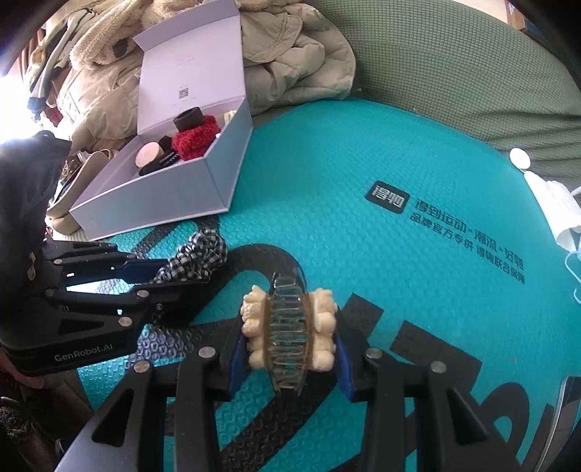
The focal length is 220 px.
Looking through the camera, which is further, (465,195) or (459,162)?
(459,162)

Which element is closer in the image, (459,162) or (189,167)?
(189,167)

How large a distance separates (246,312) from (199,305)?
0.255ft

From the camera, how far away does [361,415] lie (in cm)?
9.8

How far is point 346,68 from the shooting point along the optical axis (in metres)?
0.359

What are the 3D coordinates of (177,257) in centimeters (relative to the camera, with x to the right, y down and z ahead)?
(-8.1, 0.4, 14.8)

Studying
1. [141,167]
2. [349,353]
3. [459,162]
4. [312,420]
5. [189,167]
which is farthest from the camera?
[141,167]

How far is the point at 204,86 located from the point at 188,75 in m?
0.051

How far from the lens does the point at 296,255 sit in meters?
0.170

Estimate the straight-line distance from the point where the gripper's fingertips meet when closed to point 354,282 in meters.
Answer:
0.052

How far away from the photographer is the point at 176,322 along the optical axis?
0.484 ft

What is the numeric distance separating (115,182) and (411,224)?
412 mm

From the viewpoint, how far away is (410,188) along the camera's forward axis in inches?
7.99

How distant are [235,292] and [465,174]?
1.008 ft

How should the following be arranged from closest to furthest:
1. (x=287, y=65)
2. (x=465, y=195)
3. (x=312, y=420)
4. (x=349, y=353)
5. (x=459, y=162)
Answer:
(x=349, y=353), (x=312, y=420), (x=465, y=195), (x=459, y=162), (x=287, y=65)

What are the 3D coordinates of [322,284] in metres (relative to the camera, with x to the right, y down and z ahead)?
(0.023, 0.023, 0.153)

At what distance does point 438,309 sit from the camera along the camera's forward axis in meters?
0.127

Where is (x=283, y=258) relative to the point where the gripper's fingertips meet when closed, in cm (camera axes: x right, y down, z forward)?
(-0.5, -3.1, 4.1)

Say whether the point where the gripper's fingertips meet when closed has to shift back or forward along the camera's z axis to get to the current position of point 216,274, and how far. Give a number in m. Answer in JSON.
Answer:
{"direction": "forward", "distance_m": 0.040}

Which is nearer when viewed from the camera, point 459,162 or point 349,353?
point 349,353

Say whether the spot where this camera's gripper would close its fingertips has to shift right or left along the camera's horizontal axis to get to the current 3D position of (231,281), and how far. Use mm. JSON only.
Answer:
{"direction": "left", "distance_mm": 44}

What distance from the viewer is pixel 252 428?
10.0 centimetres

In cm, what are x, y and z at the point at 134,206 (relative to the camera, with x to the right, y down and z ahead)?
(-16.2, -4.7, 19.0)

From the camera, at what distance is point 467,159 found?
0.766ft

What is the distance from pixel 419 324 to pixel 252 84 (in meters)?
0.453

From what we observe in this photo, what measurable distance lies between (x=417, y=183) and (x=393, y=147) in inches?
3.26

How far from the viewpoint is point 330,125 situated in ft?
1.004
